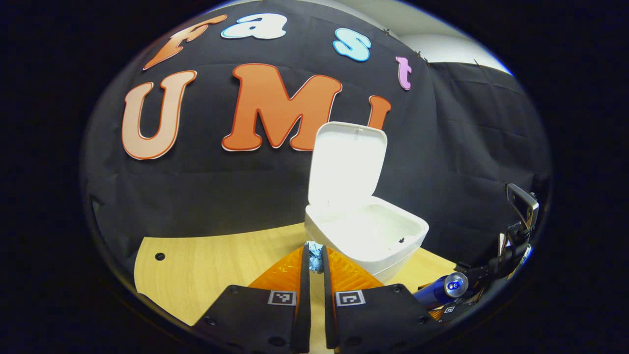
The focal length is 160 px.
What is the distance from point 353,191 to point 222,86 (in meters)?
0.47

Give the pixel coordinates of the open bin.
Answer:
(366,236)

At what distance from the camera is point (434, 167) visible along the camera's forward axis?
68.1 cm

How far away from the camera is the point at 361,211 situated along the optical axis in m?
0.37

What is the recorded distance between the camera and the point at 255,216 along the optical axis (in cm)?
55.5

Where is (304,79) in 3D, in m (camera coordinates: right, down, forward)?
(-0.031, -0.359, 0.395)

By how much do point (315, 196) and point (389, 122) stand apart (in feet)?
1.92

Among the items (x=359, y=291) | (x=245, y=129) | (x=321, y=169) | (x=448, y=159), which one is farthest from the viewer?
(x=448, y=159)

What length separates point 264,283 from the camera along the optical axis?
0.251 feet

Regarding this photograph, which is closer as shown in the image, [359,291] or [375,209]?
[359,291]

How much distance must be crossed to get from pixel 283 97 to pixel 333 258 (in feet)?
1.53

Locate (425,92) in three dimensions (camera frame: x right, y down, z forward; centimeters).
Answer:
(66.8, -60.5, 61.7)

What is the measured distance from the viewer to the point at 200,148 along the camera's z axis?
35.5 centimetres

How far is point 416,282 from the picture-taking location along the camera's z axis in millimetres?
323

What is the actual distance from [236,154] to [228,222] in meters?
0.30

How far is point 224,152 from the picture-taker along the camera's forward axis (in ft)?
1.31

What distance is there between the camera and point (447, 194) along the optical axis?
2.010 feet

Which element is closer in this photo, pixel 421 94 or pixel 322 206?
pixel 322 206
